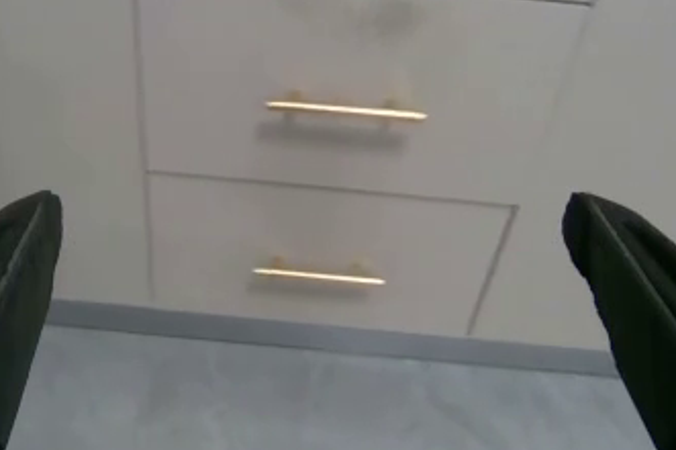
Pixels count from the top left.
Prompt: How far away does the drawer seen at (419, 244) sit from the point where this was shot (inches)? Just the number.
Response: 31.7

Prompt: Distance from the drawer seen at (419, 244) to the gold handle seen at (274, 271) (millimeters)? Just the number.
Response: 181

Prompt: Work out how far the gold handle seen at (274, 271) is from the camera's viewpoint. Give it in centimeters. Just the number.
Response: 83.9

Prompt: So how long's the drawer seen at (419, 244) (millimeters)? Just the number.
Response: 415

